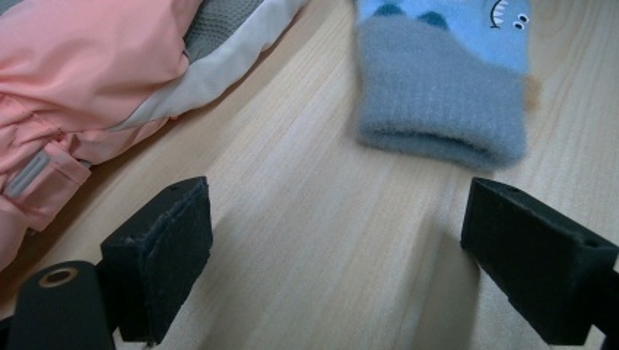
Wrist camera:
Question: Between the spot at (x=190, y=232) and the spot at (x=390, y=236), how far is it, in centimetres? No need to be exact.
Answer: approx. 6 cm

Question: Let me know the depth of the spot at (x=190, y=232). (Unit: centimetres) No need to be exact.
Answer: approx. 8 cm

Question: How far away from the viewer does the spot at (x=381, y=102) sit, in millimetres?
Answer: approx. 108 mm

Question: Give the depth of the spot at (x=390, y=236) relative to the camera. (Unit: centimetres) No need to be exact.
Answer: approx. 10 cm

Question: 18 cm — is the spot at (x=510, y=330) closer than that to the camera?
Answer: yes

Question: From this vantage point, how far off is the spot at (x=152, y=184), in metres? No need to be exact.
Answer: approx. 0.11 m

